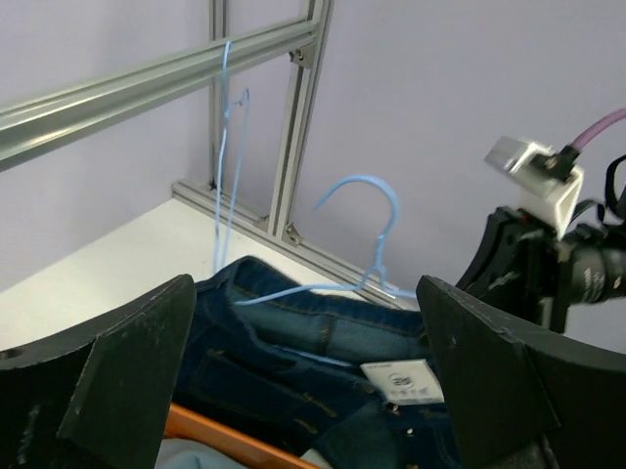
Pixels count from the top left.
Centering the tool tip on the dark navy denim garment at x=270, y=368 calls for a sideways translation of 4 cm left.
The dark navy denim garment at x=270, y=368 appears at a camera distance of 37 cm.
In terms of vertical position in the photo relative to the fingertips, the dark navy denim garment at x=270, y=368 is further down.
